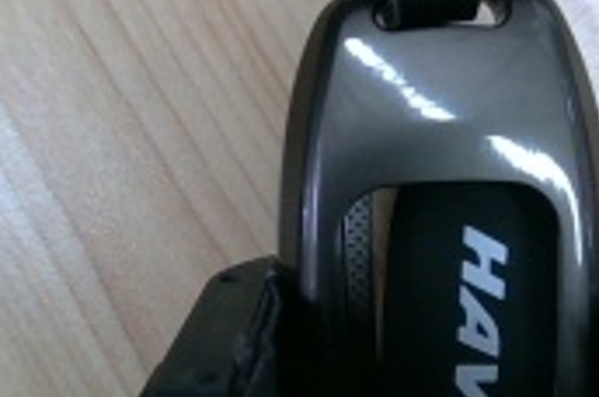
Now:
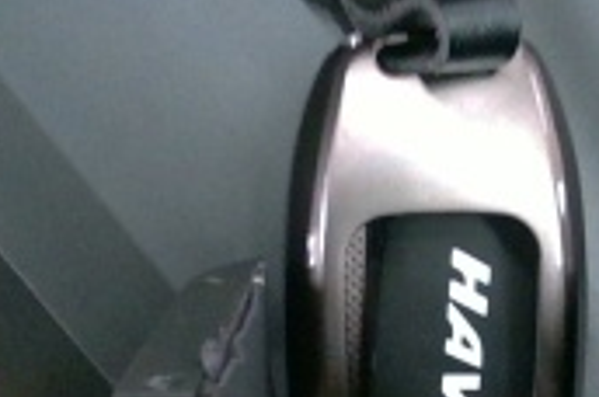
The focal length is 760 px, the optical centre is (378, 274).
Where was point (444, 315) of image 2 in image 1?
moved
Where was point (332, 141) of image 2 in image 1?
moved
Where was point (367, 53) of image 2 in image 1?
moved
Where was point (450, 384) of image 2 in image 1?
moved
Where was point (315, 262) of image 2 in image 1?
moved
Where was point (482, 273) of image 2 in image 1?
moved
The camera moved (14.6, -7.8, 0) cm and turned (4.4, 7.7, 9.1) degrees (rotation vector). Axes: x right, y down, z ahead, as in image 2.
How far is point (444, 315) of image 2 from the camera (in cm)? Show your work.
Match in image 1: it moved, so can't triangulate
Depth by eye: about 8.5 cm
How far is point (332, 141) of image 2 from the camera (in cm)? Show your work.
Match in image 1: it moved, so can't triangulate
Depth by eye: about 8.6 cm
